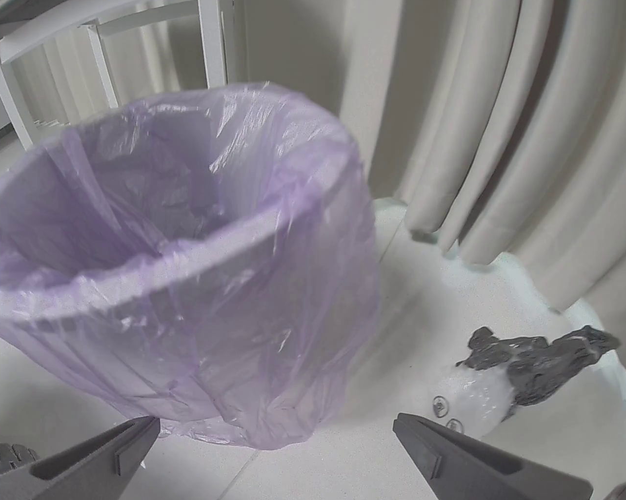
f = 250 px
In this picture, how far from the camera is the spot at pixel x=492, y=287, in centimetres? Somewhere near 39.7 cm.
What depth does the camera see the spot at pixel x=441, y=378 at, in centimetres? Its depth is about 25.2 cm.
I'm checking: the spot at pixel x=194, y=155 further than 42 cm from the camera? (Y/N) N
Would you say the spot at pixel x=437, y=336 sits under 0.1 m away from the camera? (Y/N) N
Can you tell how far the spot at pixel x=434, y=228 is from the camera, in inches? The depth is 15.8 in.
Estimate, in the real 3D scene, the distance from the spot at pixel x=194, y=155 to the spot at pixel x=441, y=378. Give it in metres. My estimate is 0.349 m.
